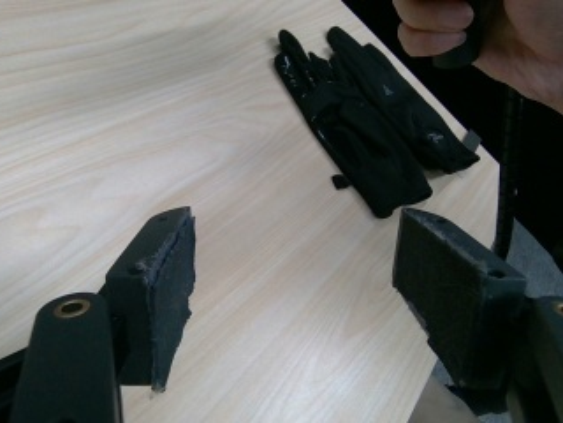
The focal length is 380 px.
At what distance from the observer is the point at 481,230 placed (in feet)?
1.350

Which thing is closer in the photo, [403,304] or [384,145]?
[403,304]

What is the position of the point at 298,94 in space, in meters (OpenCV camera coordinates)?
(0.016, -0.112, 0.366)

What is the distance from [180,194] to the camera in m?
0.264

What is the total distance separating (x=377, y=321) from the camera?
0.291 metres

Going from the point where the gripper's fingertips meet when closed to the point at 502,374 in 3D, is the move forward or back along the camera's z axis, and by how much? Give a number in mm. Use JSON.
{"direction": "back", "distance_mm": 37}

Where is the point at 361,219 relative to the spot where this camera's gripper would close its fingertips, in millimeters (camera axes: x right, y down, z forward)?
(65, -1, 222)

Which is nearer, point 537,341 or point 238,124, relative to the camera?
point 537,341

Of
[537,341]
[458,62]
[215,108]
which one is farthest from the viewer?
[215,108]

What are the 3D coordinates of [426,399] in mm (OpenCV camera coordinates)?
(152, 197, 407)

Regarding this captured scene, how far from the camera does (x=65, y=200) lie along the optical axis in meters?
0.226

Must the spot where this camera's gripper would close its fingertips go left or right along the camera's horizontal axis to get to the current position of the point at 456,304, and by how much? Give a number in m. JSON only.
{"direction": "right", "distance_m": 0.033}

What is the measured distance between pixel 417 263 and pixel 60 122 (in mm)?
246

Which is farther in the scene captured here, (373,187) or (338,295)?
(373,187)

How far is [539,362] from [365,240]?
0.263m

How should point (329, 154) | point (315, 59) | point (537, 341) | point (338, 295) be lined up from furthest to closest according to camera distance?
point (315, 59), point (329, 154), point (338, 295), point (537, 341)

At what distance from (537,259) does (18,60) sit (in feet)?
5.877

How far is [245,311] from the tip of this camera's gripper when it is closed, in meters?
0.148

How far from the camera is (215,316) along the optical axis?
236 mm

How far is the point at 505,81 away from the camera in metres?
0.216

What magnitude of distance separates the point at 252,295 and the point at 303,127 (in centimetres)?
17.3

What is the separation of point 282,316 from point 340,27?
1.236 feet

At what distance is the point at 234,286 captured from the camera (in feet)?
0.827

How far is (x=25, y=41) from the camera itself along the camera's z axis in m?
0.263

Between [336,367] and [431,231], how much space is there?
7.64 inches

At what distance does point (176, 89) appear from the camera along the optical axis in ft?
1.010

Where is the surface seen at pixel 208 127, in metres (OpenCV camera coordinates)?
(-0.059, -0.067, 0.304)
